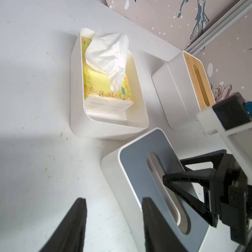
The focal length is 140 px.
From what the wrist cam shows, up or down to be dead-on the tissue paper at pixel (108, 56)? Reply in plain English.
That's a move up.
Follow the gripper's pointing line: does it get within 5 centimetres of the open white box at pixel (108, 128)? Answer yes or no.
yes
My fingers vs the tissue paper at pixel (108, 56): how far apart, left to right? I need it in centimeters. Reply in plain English.
That's 1.3 centimetres to the left.
